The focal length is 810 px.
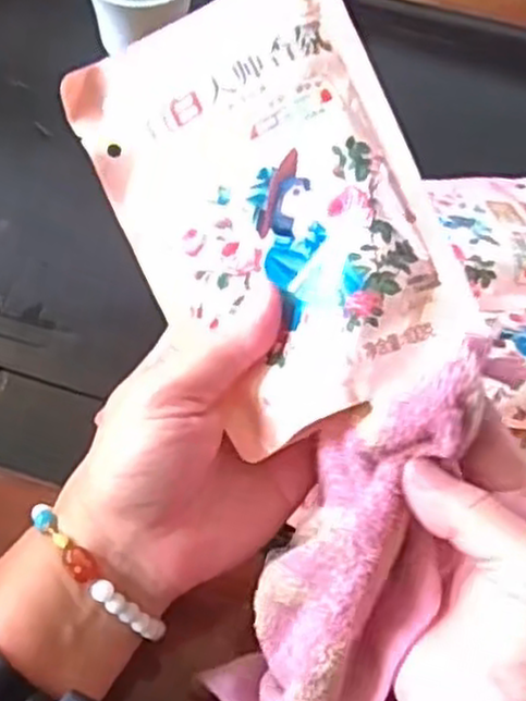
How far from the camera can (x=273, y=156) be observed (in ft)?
1.011

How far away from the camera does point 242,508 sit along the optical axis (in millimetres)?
307

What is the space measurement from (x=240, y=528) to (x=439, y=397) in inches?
3.54

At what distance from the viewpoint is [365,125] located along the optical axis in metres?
0.311

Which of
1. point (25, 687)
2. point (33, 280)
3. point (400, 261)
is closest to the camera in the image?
point (25, 687)

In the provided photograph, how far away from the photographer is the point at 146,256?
322mm

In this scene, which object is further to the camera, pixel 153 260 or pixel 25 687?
pixel 153 260

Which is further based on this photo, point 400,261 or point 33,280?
point 33,280

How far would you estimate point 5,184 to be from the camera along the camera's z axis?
0.485 m

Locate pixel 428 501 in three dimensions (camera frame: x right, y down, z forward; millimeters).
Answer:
(55, 52, 279)

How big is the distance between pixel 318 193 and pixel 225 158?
0.038 m

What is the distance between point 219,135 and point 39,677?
0.207 metres

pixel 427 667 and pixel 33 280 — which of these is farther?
pixel 33 280

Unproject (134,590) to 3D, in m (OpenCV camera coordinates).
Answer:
(-0.048, 0.089, 0.289)

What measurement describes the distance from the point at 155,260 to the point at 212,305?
3.0 centimetres

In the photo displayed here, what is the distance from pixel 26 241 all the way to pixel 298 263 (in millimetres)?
220

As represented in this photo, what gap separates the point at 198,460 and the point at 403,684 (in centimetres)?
10.8

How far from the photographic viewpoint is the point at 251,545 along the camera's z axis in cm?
31.0

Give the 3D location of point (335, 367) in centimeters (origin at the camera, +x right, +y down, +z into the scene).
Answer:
(2.4, 0.7, 28.8)

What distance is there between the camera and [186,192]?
0.316m

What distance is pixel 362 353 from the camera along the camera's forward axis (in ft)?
0.945

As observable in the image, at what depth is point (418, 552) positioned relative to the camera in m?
0.298

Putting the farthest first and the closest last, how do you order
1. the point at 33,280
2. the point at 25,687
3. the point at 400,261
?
the point at 33,280 → the point at 400,261 → the point at 25,687
